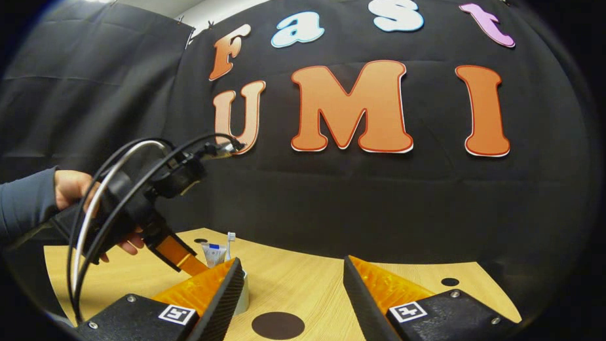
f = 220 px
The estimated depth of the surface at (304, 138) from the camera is 58 cm.
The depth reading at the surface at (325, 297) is 36 cm.
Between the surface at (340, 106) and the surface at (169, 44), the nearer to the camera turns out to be the surface at (340, 106).
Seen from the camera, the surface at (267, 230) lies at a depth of 67 cm.
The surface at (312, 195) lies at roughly 59 cm from the camera.
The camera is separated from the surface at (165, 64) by 79 cm.
